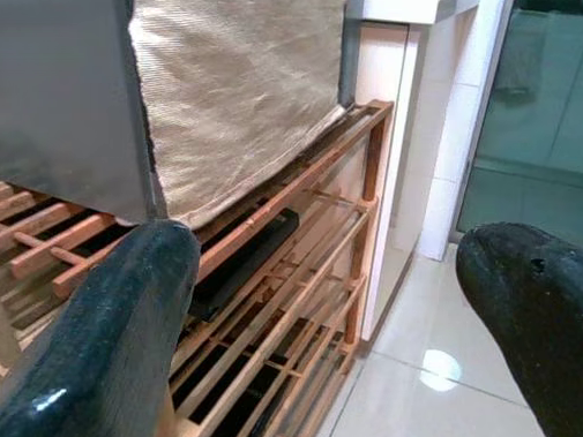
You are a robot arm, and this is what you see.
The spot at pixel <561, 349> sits 7cm from the camera.
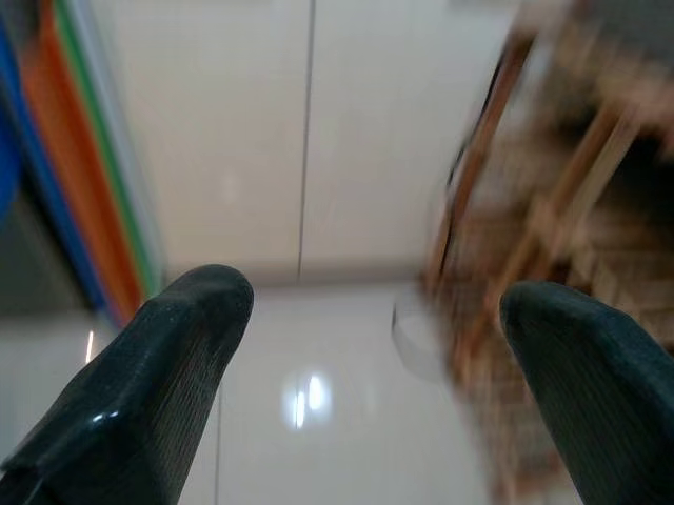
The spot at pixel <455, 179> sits 83cm from the camera.
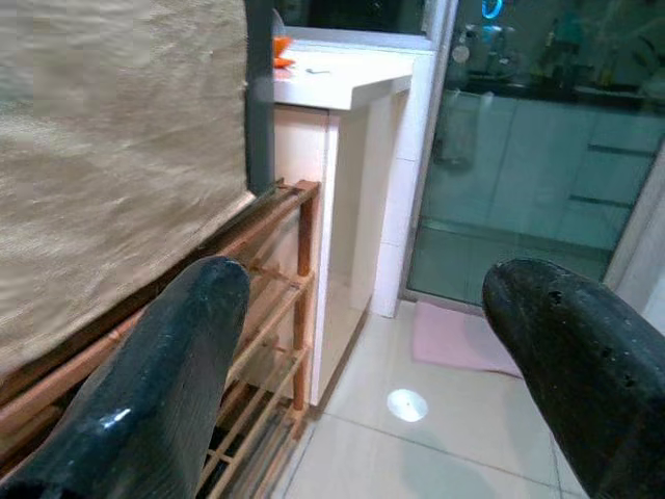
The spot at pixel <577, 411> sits 7cm from the camera.
